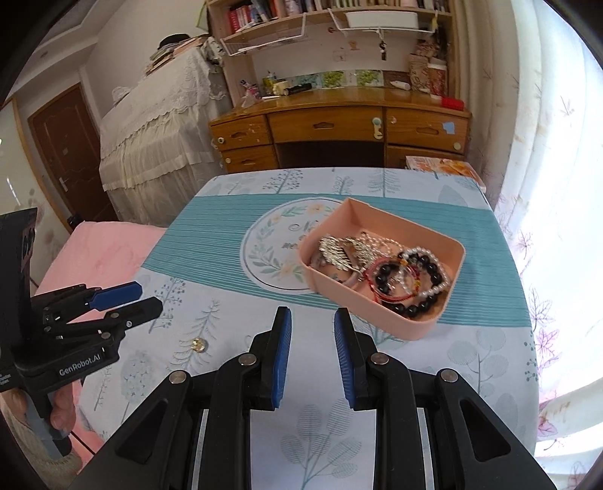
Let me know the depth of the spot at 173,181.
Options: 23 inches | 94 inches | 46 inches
46 inches
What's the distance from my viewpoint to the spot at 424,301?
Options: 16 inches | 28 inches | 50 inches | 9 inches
9 inches
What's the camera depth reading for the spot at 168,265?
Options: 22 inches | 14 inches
14 inches
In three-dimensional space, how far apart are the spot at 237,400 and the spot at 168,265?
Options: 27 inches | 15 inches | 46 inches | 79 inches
15 inches
